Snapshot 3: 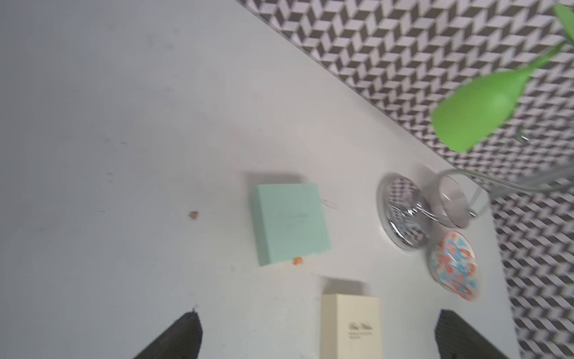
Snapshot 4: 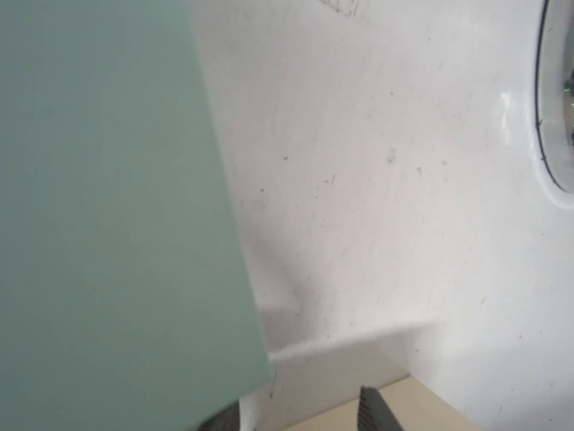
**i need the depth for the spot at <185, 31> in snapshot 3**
That's 41.1 centimeters.

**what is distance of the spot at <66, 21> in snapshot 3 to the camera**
Estimated at 31.7 centimeters.

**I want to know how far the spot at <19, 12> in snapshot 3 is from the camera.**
29.3 centimeters from the camera.

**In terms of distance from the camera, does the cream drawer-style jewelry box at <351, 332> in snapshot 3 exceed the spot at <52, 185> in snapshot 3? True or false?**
true

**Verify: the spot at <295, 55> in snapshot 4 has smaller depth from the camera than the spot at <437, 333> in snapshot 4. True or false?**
true

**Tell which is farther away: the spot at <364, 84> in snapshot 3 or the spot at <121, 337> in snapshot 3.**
That would be the spot at <364, 84> in snapshot 3.

